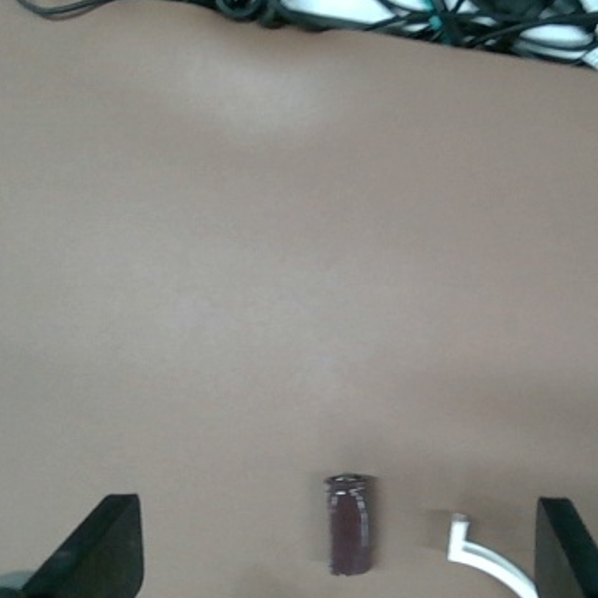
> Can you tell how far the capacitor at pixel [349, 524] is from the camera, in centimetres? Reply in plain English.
The range from the camera to the capacitor at pixel [349, 524] is 45 cm.
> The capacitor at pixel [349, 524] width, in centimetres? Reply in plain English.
Measured across, the capacitor at pixel [349, 524] comes to 3 cm.
